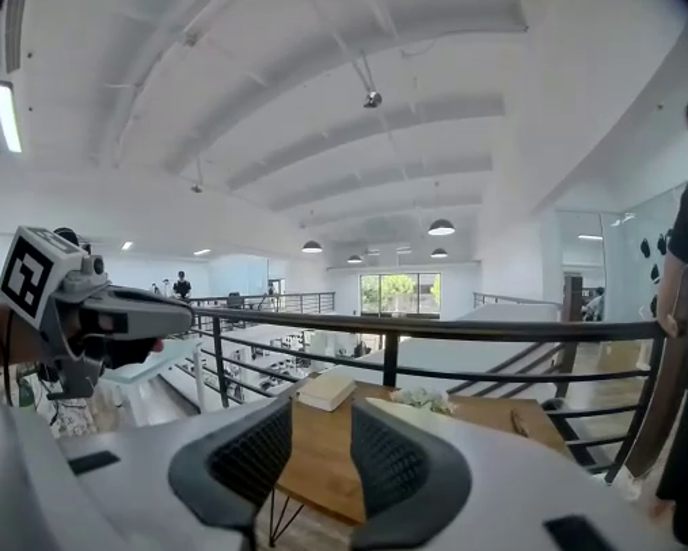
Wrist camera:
The spot at pixel (x=513, y=350) is how far from the camera? Reply in plain English.
Answer:
The range from the camera to the spot at pixel (x=513, y=350) is 1.76 m.
Now determine: the table at (x=318, y=463) or the spot at pixel (x=421, y=156), which is farther from the camera? Reply in plain English.
Answer:
Comparing how far the table at (x=318, y=463) and the spot at pixel (x=421, y=156) are from the camera, the farther is the spot at pixel (x=421, y=156).
Estimate depth: the spot at pixel (x=235, y=239). Reply in plain English.
Answer:
The range from the camera to the spot at pixel (x=235, y=239) is 5.05 m.
So how far away from us is the spot at pixel (x=325, y=183) in this picture? Reply in plain English.
Answer:
From the viewpoint of this photo, the spot at pixel (x=325, y=183) is 4.92 m away.
Please report the distance between the lens and the spot at pixel (x=219, y=338). Reply in plain English.
Answer:
The photo places the spot at pixel (x=219, y=338) at a depth of 1.47 m.
How far does the camera sit from the spot at pixel (x=490, y=338)? Reply in plain English.
Answer:
In camera coordinates, the spot at pixel (x=490, y=338) has a depth of 0.71 m.
For this image, determine the depth of the spot at pixel (x=494, y=392). Reply in plain English.
Answer:
The depth of the spot at pixel (x=494, y=392) is 1.76 m.
